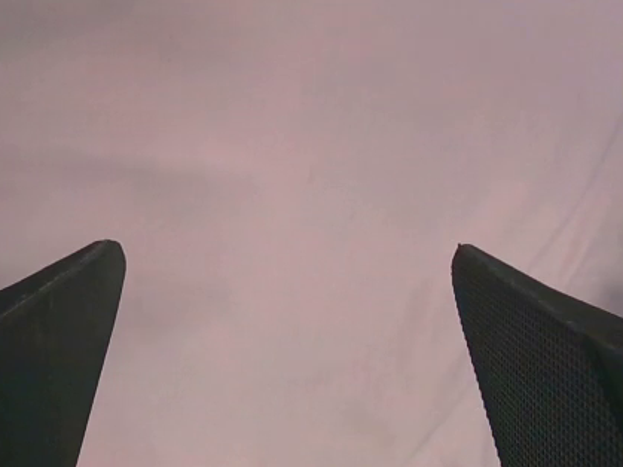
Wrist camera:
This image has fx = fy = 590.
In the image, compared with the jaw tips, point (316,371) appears lower.
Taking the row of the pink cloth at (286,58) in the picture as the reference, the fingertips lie below it.
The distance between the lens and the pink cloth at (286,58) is 243 mm.
